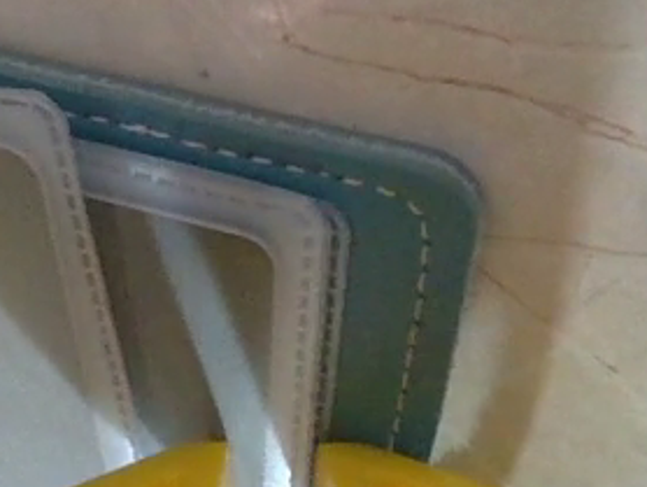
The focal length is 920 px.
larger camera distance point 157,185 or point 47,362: point 47,362
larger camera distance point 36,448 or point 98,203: point 36,448
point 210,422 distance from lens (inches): 3.9
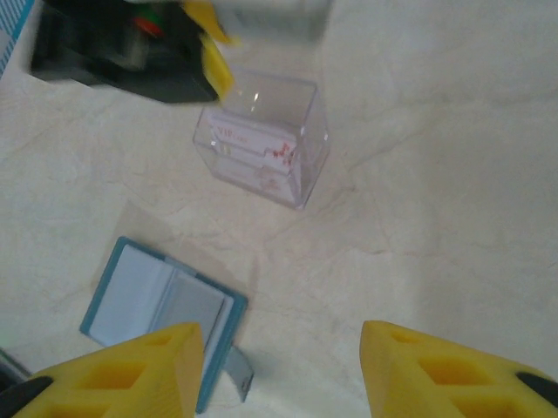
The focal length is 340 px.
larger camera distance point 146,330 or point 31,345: point 31,345
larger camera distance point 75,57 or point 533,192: point 533,192
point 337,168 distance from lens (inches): 11.3
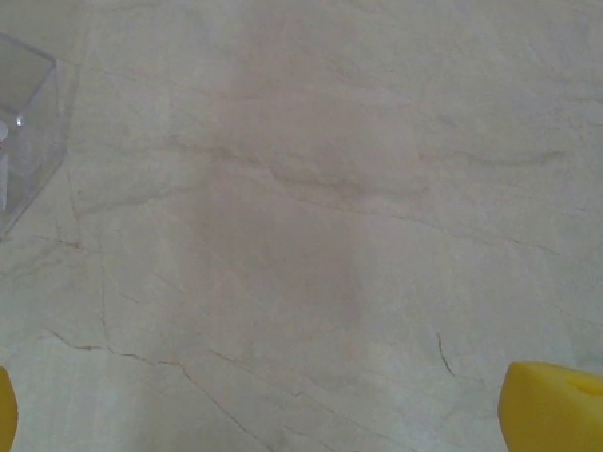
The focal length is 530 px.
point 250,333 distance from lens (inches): 10.6
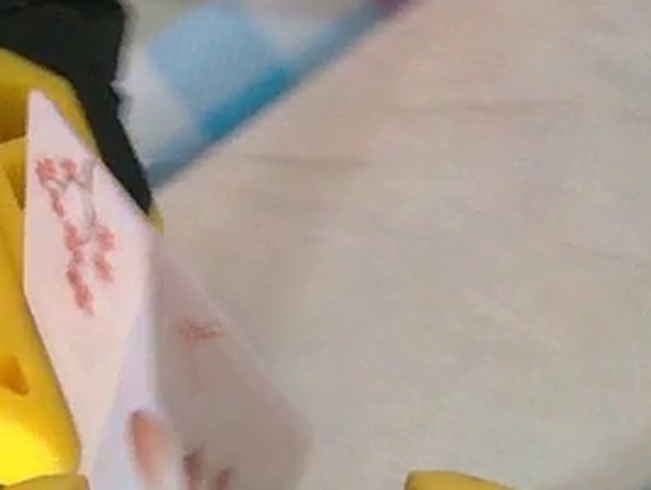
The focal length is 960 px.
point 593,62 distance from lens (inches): 23.6
